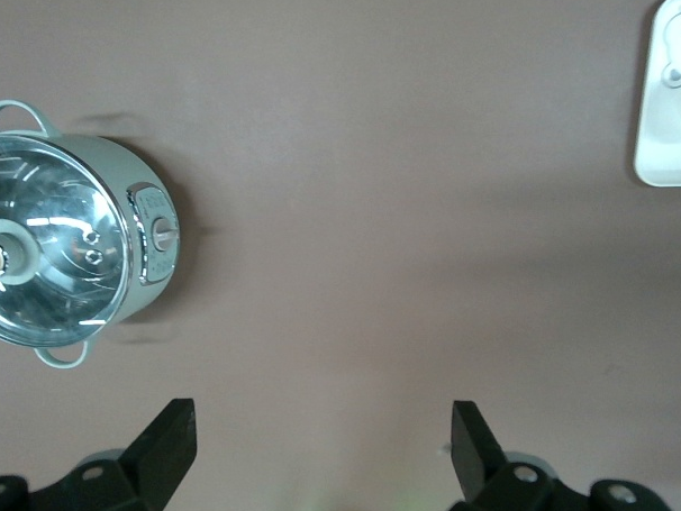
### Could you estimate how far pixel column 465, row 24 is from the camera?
52.2 cm

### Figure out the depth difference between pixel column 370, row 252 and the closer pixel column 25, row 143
13.0 cm

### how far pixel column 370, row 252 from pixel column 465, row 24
30.5 cm

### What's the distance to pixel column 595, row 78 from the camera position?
52.0 cm

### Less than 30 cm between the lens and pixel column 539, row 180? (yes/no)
No

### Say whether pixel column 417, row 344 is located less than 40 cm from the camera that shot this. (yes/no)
No

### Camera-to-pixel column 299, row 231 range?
59.5 cm

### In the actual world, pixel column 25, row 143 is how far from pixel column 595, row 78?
65.0 cm

